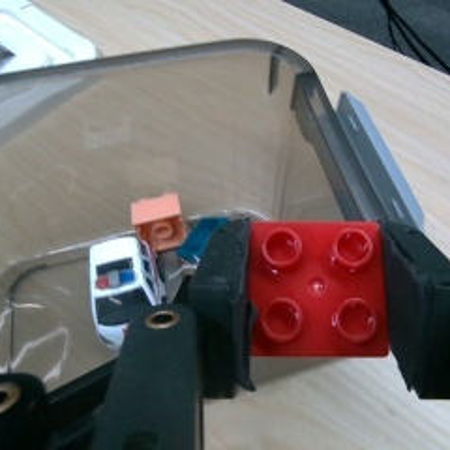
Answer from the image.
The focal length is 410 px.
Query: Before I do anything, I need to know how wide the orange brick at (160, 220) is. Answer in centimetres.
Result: roughly 3 centimetres
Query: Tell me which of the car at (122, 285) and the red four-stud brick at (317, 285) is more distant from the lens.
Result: I'd go with the car.
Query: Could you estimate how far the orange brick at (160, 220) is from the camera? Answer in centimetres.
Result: 27 centimetres or so.
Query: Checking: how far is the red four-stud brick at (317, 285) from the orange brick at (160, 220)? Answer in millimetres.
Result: Roughly 194 millimetres in a straight line.
